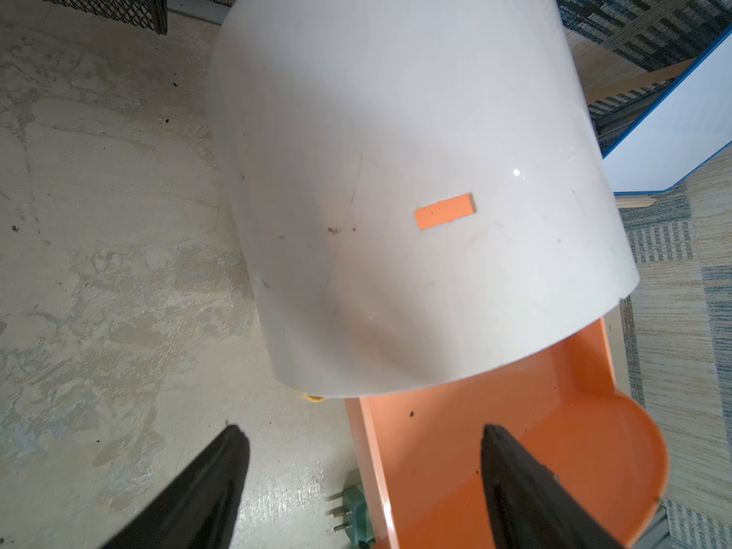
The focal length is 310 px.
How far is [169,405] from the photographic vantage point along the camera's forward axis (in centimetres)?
27.0

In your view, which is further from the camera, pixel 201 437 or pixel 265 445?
pixel 265 445

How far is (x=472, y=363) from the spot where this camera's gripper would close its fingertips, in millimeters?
48

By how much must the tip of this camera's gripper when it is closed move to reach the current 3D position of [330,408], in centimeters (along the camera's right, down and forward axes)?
(-3.9, 8.6, 23.5)

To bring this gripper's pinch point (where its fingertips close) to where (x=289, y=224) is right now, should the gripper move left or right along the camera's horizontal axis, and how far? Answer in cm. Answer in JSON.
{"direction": "left", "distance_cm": 3.4}

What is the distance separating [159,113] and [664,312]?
0.861 meters

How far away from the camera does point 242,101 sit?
13.8 cm

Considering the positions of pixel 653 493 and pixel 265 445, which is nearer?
pixel 653 493

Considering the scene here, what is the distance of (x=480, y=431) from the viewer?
0.707 ft

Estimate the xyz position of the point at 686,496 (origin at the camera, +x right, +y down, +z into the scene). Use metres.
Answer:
(0.596, 0.386, 0.576)

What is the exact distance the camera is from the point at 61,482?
23.7 cm

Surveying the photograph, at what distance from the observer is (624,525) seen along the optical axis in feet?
0.511

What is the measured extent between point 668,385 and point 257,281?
798 millimetres

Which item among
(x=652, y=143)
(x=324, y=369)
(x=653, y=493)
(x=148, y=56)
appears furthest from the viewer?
(x=652, y=143)

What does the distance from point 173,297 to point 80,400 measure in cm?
9.6

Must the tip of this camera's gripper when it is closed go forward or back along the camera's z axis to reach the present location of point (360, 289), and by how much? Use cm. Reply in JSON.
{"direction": "forward", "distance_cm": 2.9}

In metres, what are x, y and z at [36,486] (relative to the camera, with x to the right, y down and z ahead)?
(-0.244, 0.147, 0.231)

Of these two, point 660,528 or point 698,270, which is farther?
point 660,528

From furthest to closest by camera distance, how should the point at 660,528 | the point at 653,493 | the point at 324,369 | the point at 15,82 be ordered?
the point at 660,528
the point at 15,82
the point at 653,493
the point at 324,369

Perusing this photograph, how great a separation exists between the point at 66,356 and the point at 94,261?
7.2cm

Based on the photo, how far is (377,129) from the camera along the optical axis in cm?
11.8

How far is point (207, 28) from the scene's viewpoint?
310 mm

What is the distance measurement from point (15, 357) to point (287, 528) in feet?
0.870

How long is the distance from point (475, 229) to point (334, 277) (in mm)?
59

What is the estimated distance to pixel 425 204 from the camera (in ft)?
0.384

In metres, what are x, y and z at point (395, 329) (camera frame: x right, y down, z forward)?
(0.012, 0.020, 0.122)

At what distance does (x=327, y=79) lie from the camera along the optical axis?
119mm
